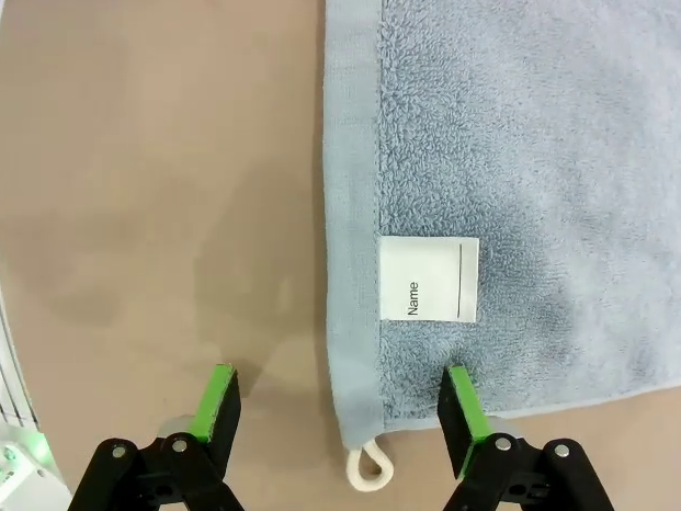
Camera-to-surface at [262, 308] range?

5.5 in.

Is the surface at [308, 155] more distant from the camera than 9.3 in? Yes or no?

No.

Let me know the depth of the surface at [37, 156].

4.9 in.

is the surface at [621, 379] behind the surface at [195, 178] depth-wise
Yes or no?

Yes.

What is the depth value of the surface at [615, 239]?

5.4 in.

What's the as-the-crow-flies distance from the surface at [44, 140] to the surface at [262, 308]?

4.4 in.

